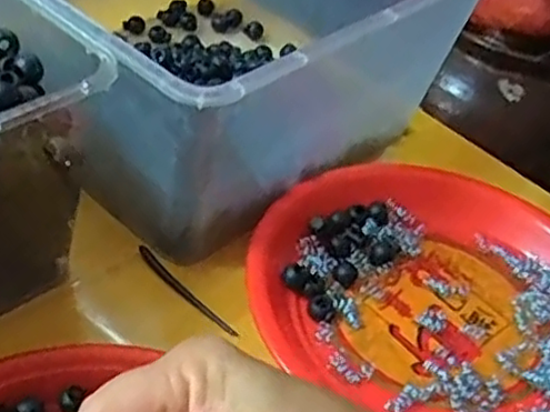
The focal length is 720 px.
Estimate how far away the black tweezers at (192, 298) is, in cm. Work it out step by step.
Edge pixels: (138, 248), (232, 337)
True span parallel to the image plane ≈ 7.7 cm
Span in pixels = √((232 - 138)² + (337 - 248)²) = 129 px
Distance from the camera = focal length · true span / span in pixels = 720 · 7.7 / 129 = 43.0 cm
